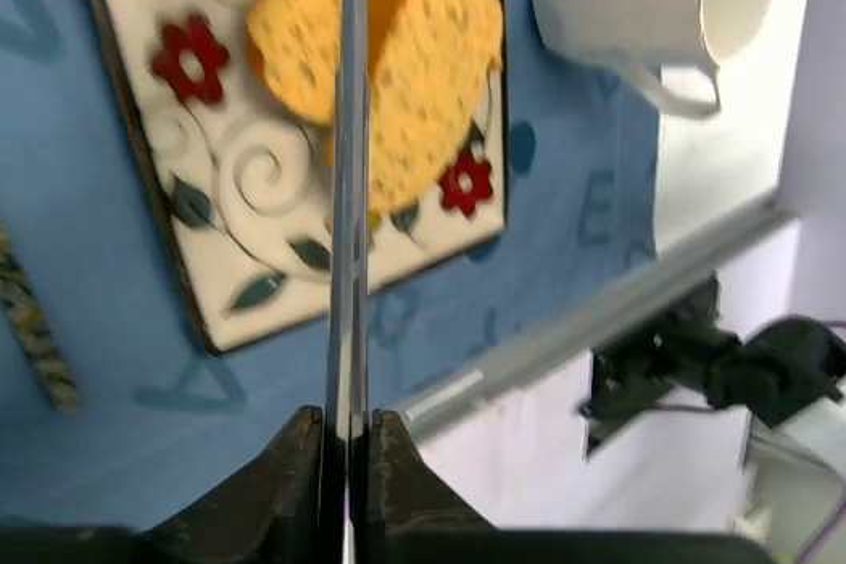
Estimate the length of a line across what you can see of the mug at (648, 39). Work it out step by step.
Actual span: about 11.4 cm
Edge pixels: (543, 39), (753, 39)
Span in pixels = 753 - 543 = 210 px
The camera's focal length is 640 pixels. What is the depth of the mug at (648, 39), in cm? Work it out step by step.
Distance = focal length * actual span / span in pixels = 640 * 11.4 / 210 = 34.7 cm
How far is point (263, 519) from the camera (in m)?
0.084
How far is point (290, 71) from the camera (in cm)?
26.9
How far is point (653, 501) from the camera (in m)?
0.737
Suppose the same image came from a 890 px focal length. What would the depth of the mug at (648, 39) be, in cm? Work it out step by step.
Distance = focal length * actual span / span in pixels = 890 * 11.4 / 210 = 48.3 cm
